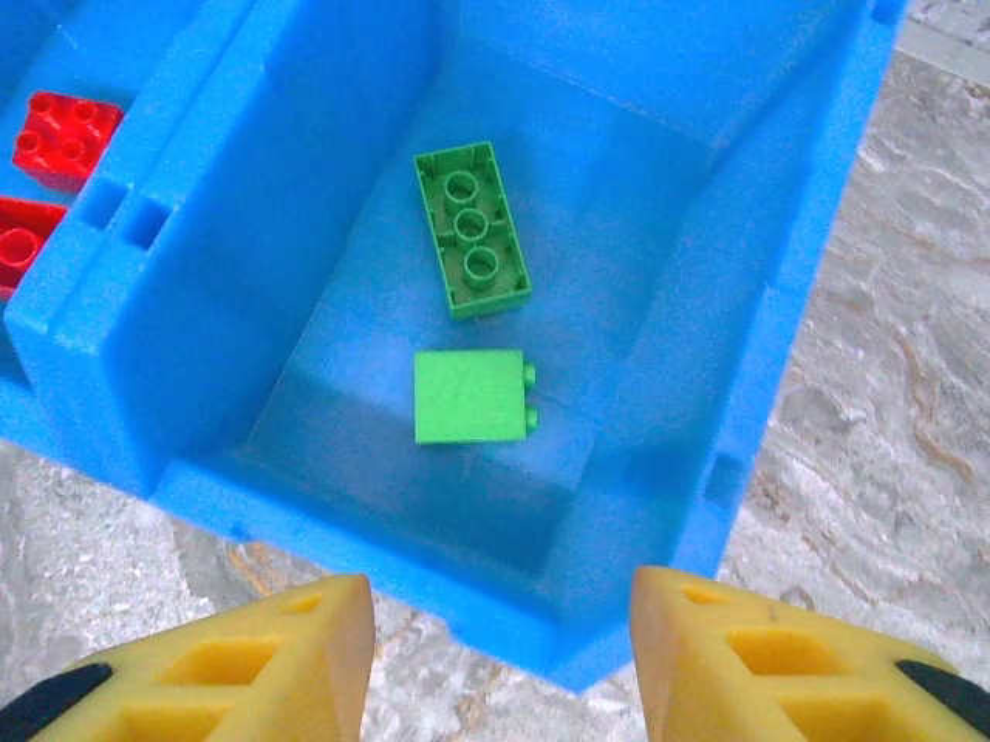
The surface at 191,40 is 11.3 centimeters above the counter.
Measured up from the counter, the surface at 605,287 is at 0.0 centimeters.
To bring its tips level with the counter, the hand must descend 14.6 centimeters.
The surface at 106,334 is 11.2 centimeters above the counter.
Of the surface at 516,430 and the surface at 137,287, the surface at 137,287 is higher.
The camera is 24.4 centimeters above the counter.
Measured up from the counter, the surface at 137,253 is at 11.2 centimeters.
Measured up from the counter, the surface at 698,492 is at 11.3 centimeters.
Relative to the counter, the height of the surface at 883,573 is 0.0 centimeters.
